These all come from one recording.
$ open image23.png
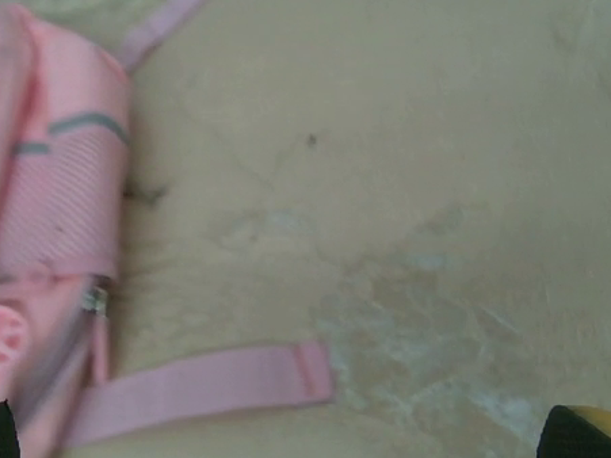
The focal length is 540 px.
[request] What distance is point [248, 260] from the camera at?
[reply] 26.3 cm
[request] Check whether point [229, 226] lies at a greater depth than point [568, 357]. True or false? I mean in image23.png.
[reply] true
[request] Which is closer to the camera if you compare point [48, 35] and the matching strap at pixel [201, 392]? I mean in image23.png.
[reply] the matching strap at pixel [201, 392]
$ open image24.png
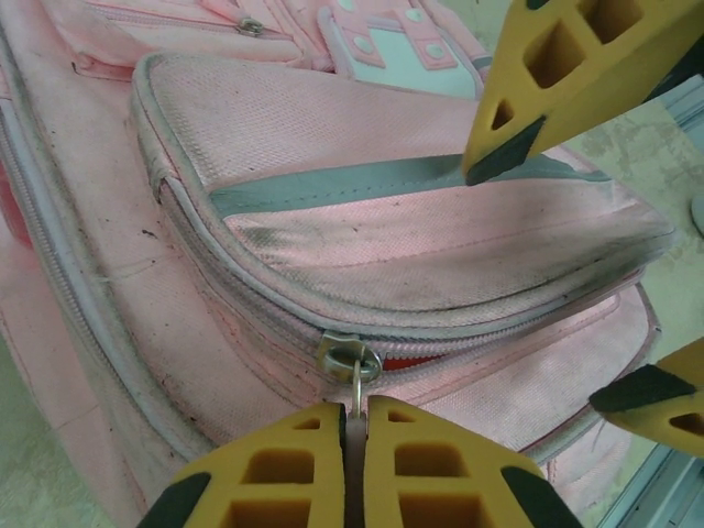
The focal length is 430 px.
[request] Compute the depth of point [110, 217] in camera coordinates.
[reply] 12.6 cm
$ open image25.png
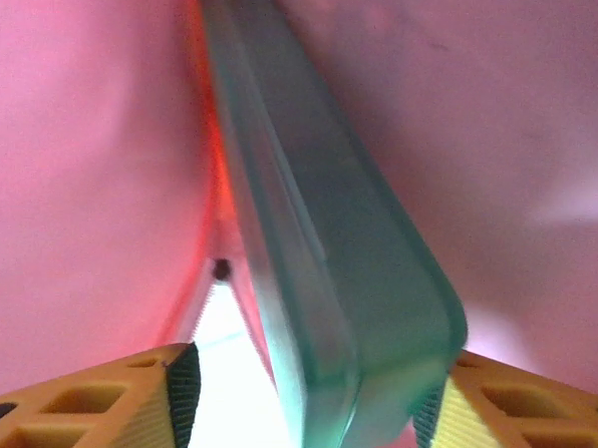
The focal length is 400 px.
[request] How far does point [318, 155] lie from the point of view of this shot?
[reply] 8.6 cm
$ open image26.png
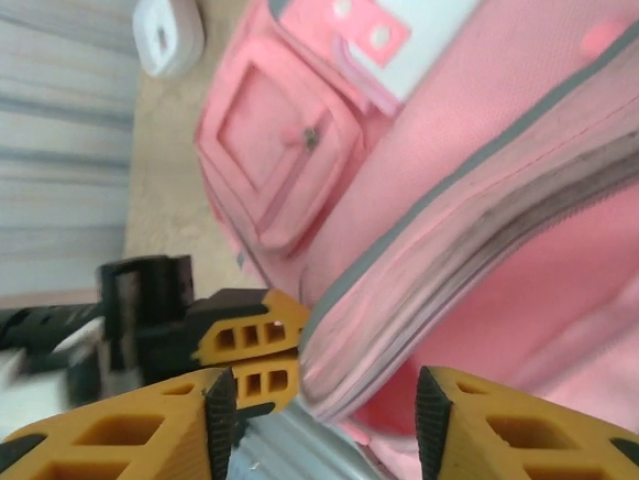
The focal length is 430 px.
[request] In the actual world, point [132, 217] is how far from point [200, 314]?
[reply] 53.7 cm
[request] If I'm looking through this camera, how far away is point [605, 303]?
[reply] 17.8 cm
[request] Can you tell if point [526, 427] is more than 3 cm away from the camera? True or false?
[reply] true
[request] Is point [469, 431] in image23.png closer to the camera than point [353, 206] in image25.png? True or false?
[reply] false
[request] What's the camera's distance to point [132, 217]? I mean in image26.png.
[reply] 67.9 cm
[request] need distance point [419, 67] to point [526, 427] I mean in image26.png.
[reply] 19.8 cm
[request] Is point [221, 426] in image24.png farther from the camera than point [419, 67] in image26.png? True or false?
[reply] false
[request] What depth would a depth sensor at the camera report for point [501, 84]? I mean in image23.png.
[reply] 30.4 cm
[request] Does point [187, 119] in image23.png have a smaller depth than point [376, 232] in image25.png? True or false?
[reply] false
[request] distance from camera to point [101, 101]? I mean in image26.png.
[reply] 66.5 cm
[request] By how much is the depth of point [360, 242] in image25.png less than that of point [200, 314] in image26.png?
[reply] 12.9 cm
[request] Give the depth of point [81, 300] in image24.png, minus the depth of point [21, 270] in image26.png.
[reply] -54.2 cm
